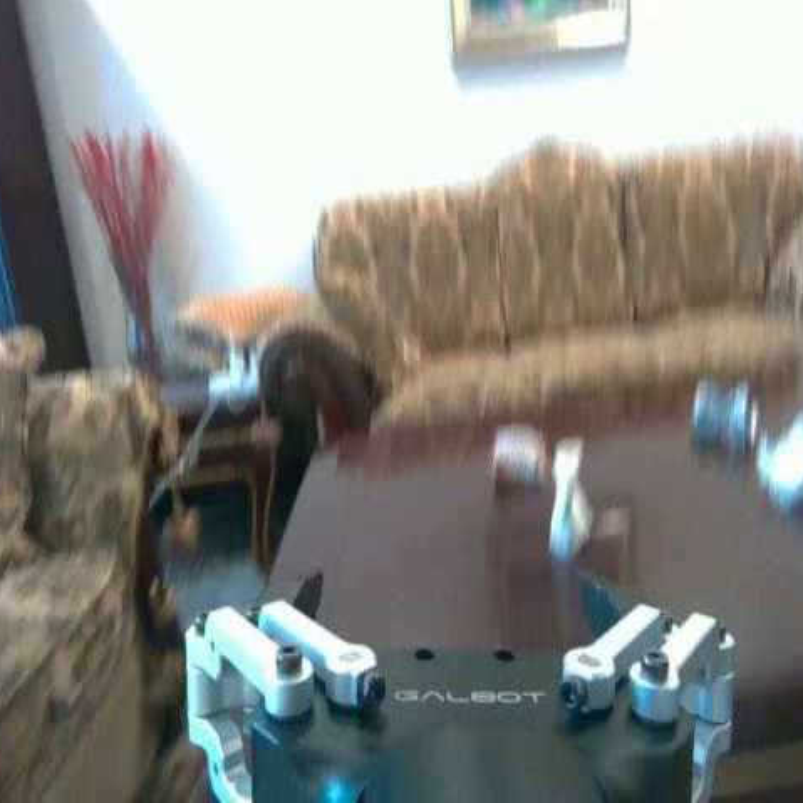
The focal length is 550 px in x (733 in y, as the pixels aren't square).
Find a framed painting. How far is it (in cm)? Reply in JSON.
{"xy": [515, 39], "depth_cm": 237.2}
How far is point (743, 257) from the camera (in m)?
2.188
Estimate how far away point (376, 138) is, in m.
2.425
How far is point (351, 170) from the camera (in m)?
2.444
